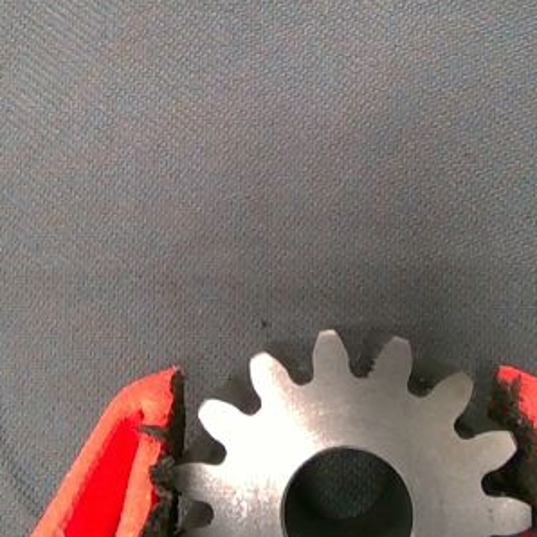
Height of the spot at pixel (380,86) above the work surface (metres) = 0.00
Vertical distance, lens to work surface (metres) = 0.11
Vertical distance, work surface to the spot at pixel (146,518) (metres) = 0.04
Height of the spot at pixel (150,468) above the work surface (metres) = 0.04
